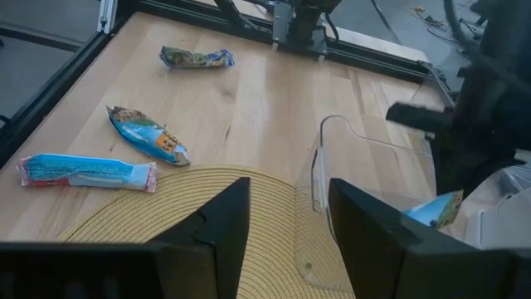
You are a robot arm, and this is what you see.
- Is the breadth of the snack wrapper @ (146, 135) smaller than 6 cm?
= Yes
